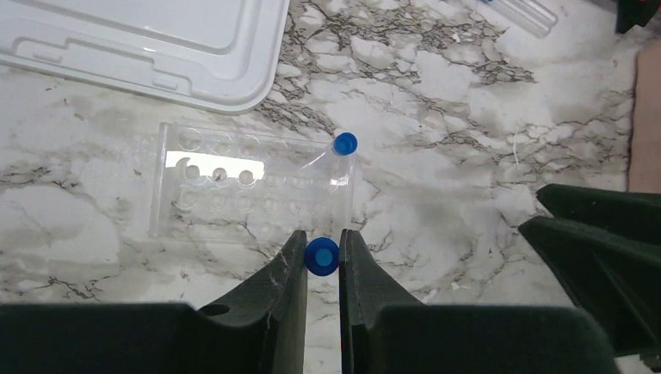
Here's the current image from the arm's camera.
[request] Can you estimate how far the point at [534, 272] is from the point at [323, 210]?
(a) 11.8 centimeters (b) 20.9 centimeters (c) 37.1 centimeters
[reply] (b) 20.9 centimeters
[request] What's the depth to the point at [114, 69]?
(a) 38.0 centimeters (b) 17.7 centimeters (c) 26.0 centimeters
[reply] (c) 26.0 centimeters
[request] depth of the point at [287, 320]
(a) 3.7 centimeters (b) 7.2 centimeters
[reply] (b) 7.2 centimeters
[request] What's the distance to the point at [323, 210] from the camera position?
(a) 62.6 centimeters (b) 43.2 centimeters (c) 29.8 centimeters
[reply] (c) 29.8 centimeters
